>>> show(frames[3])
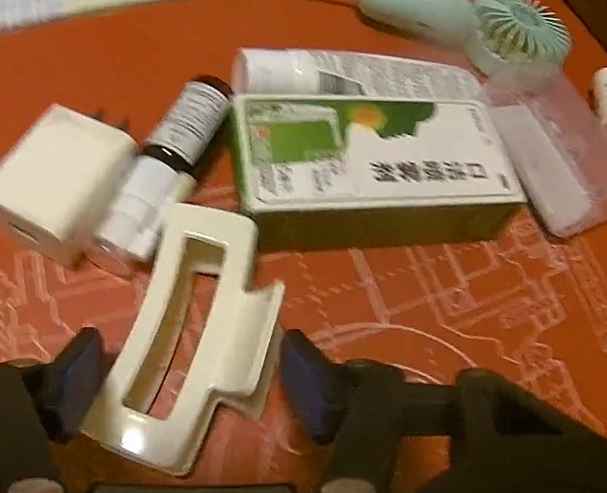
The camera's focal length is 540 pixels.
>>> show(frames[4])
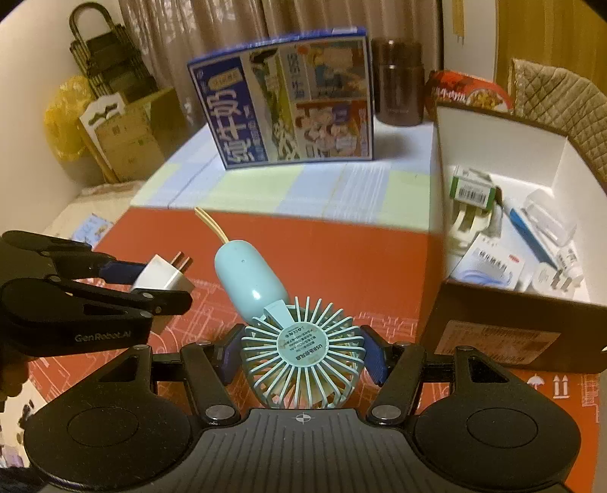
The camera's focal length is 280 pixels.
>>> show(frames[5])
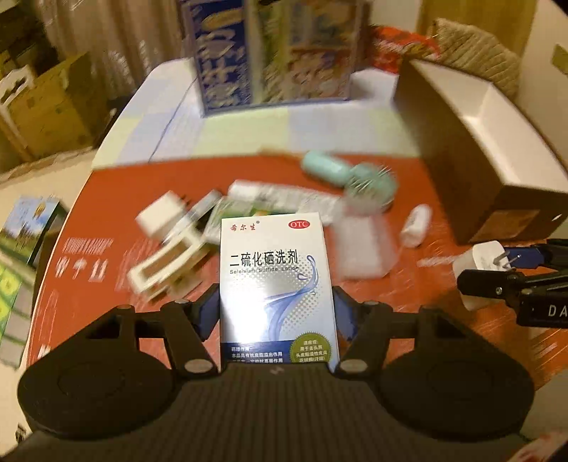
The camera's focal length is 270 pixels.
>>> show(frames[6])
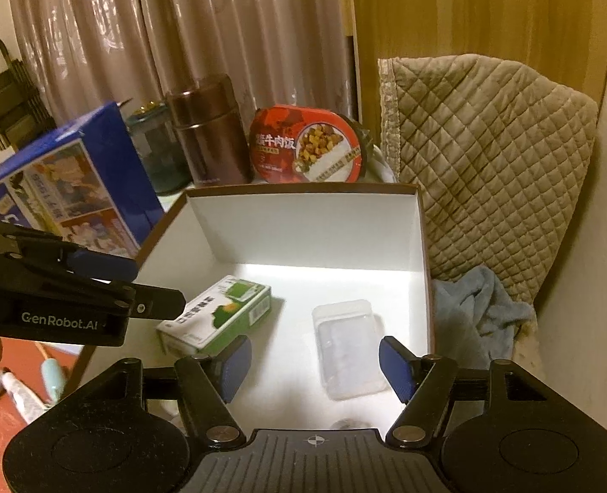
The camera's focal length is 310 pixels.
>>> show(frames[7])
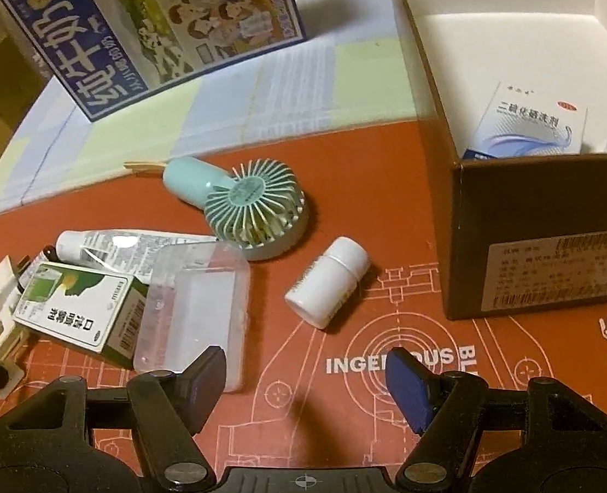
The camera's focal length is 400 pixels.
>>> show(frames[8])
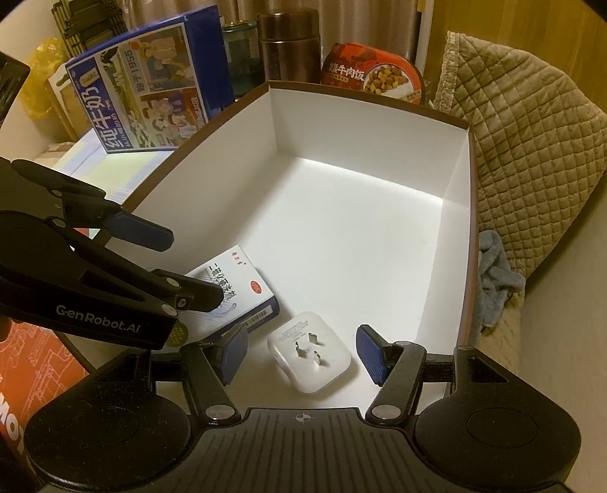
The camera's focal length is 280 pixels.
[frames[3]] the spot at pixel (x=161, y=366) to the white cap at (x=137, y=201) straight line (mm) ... 60
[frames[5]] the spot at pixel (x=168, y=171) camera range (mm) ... 365
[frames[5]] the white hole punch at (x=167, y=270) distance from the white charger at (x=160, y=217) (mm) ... 74
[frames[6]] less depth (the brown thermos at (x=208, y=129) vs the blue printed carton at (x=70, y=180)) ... blue printed carton
